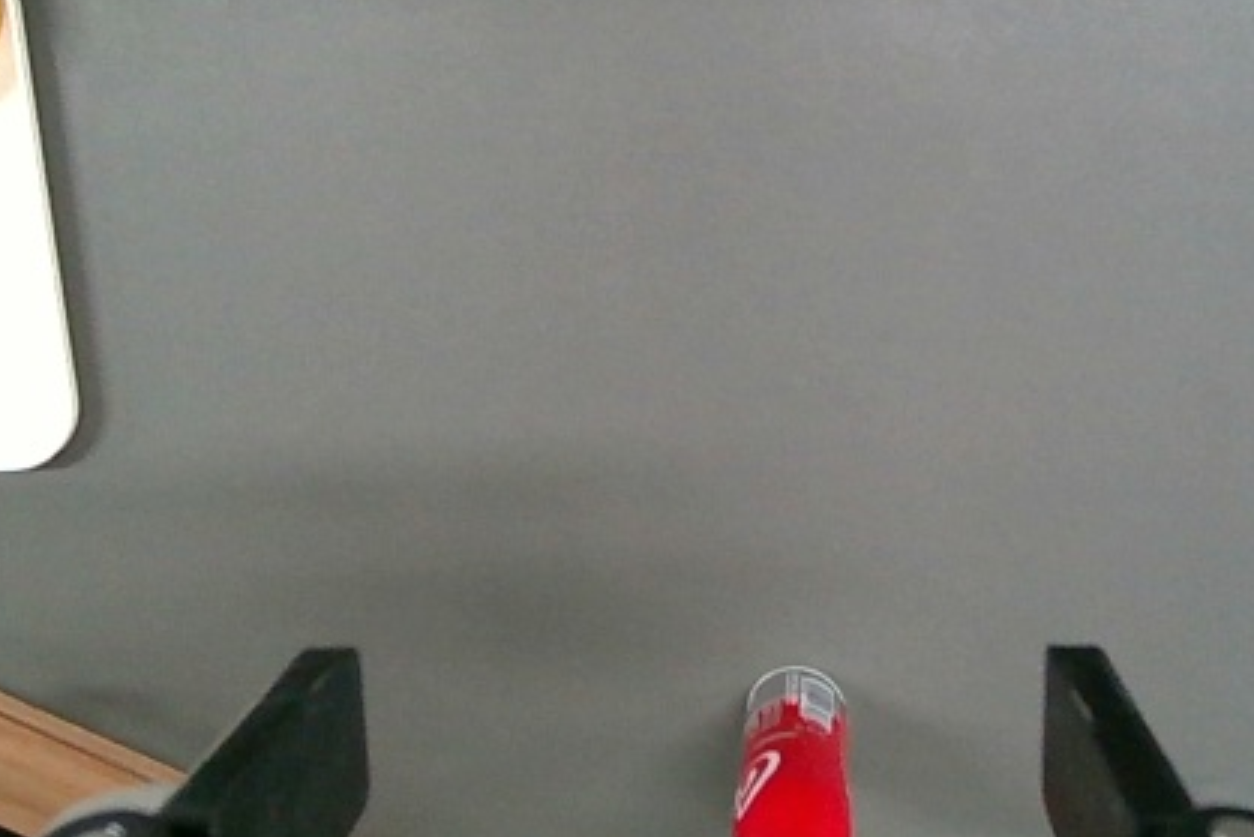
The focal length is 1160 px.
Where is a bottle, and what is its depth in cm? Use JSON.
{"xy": [793, 793], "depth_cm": 49.7}
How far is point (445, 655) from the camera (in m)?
0.60
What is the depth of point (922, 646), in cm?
59.7
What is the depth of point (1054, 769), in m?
0.13
